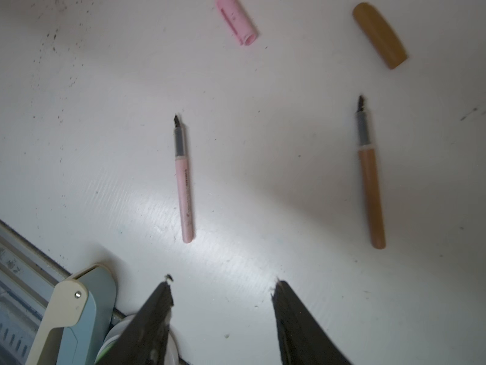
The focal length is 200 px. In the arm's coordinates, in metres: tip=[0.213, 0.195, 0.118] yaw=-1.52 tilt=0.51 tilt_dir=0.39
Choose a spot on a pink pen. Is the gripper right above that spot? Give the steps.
Pink pen: pixel (182, 165)
Where the gripper would land: (240, 233)
Gap right in the picture ≈ -0.059 m
Gap up in the picture ≈ 0.064 m
Picture right, in the arm's axes = (cos(yaw), sin(yaw)) = (cos(-1.52), sin(-1.52)) = (0.051, -0.999)
Picture up, in the arm's axes = (-sin(yaw), cos(yaw)) = (0.999, 0.051)
Move = gap right × picture right + gap up × picture up = -0.059 × (0.051, -0.999) + 0.064 × (0.999, 0.051) = (0.061, 0.062) m
New position = tip + move = (0.213, 0.195) + (0.061, 0.062) = (0.274, 0.257) m
Distance to move = √(0.061² + 0.062²) = 0.087 m
Lined up (within 0.02 m)? 0.087 ≥ 0.02, so no
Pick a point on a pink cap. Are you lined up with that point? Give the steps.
Pink cap: pixel (232, 12)
Where the gripper would land: (240, 233)
Gap right in the picture ≈ -0.006 m
Gap up in the picture ≈ 0.200 m
Picture right, in the arm's axes = (cos(yaw), sin(yaw)) = (cos(-1.52), sin(-1.52)) = (0.051, -0.999)
Picture up, in the arm's axes = (-sin(yaw), cos(yaw)) = (0.999, 0.051)
Move = gap right × picture right + gap up × picture up = -0.006 × (0.051, -0.999) + 0.200 × (0.999, 0.051) = (0.199, 0.016) m
New position = tip + move = (0.213, 0.195) + (0.199, 0.016) = (0.412, 0.211) m
Distance to move = √(0.199² + 0.016²) = 0.200 m
Lined up (within 0.02 m)? 0.200 ≥ 0.02, so no
